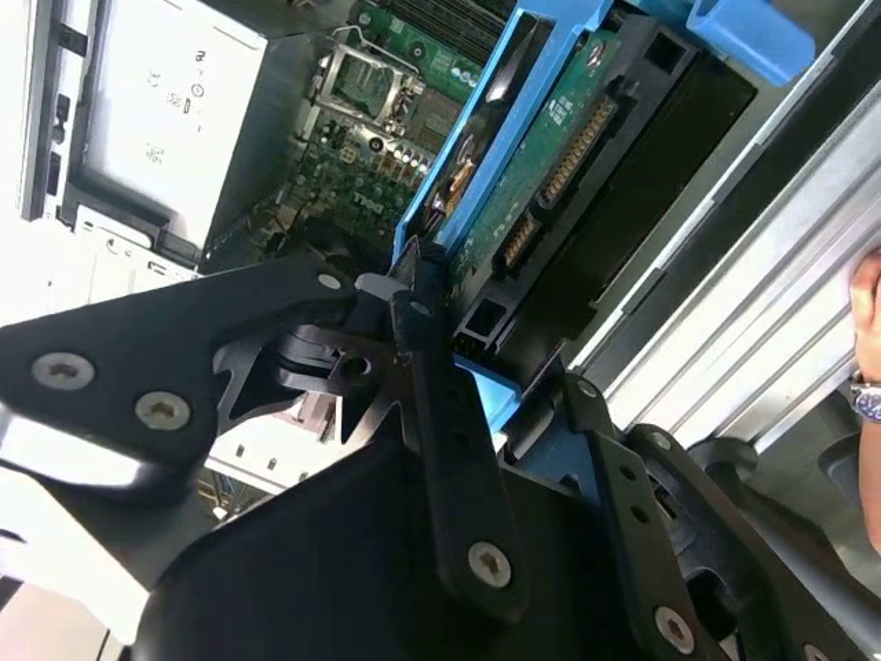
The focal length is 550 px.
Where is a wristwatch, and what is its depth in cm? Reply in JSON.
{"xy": [863, 391], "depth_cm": 49.8}
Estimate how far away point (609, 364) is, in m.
0.328
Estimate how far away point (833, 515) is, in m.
1.758
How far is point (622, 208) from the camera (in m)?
0.107
